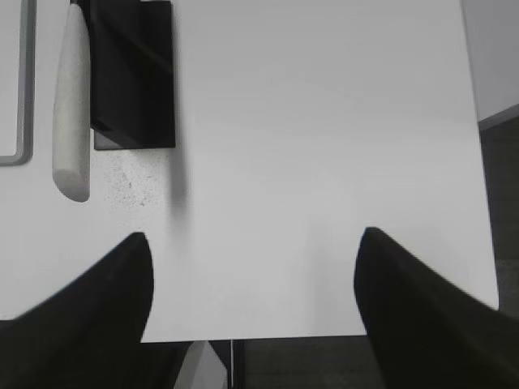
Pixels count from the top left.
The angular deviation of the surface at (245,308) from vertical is 90°.
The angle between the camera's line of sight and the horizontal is 86°.
